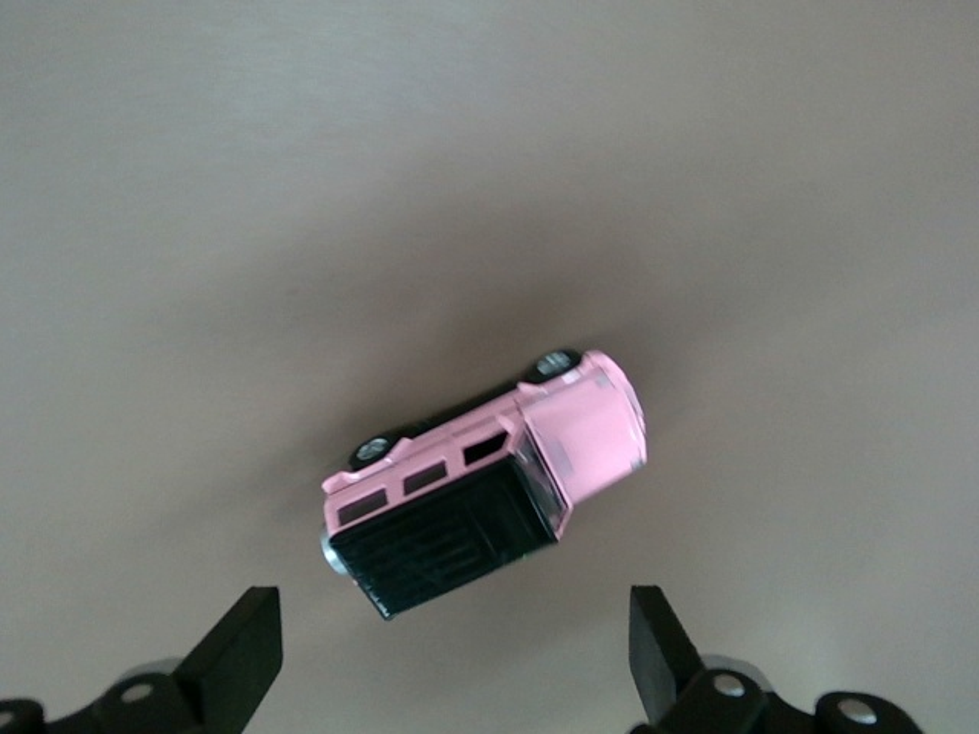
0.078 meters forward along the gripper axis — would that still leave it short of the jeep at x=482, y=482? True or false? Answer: False
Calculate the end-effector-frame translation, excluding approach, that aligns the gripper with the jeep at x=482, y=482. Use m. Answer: 0.006 right; 0.022 up
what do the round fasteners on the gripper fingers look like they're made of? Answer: shiny metal
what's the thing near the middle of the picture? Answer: a pink toy car
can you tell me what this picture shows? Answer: a pink toy suv with a black roof sits on a plain greyish surface, with two black gripper fingers at the bottom edge.
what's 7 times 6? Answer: 42
